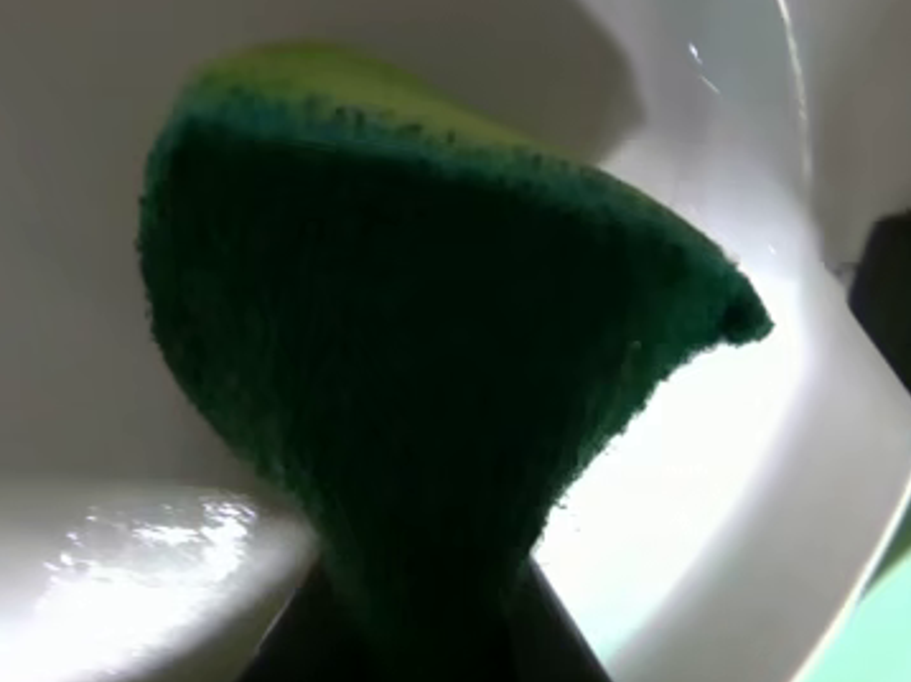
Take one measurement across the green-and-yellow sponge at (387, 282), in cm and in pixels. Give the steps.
True size ≈ 5.3 cm
Endpoints: (192, 83), (578, 477)
Size in pixels = √((578 - 192)² + (477 - 83)²) = 552 px
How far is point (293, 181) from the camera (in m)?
0.07
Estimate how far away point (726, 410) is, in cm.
12.0
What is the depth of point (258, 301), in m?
0.08
